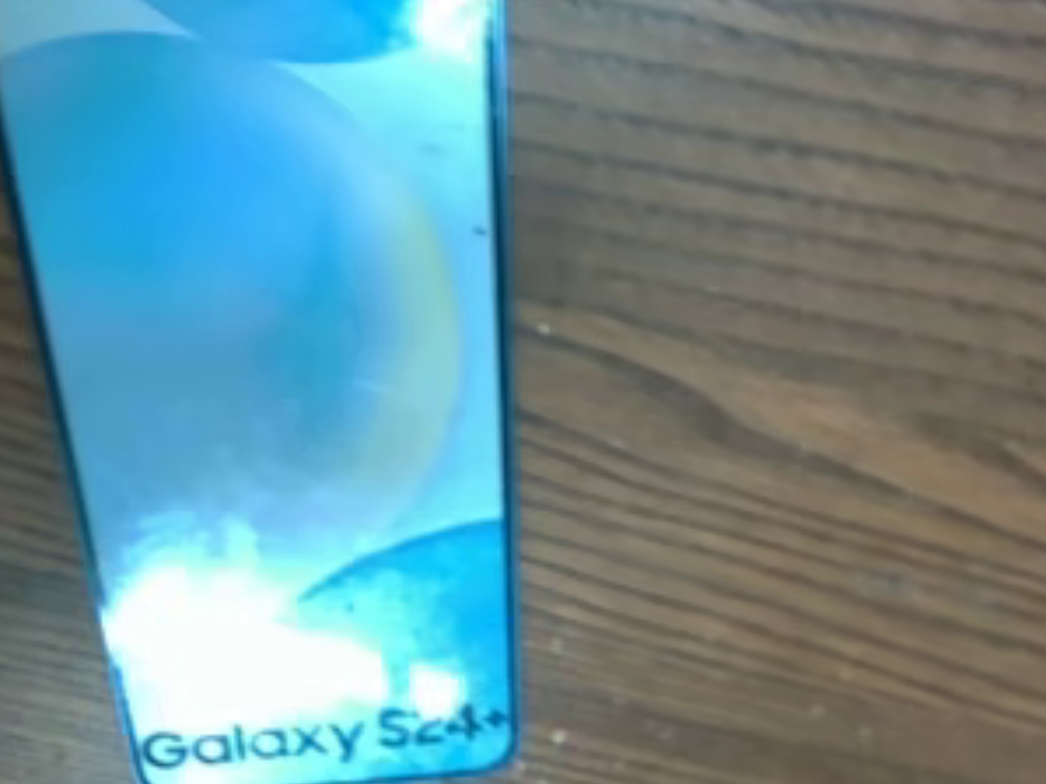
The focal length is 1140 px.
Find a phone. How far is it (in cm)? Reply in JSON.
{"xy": [239, 50], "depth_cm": 16.3}
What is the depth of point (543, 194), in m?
0.18
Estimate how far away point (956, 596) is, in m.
0.22
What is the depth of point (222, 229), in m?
0.17
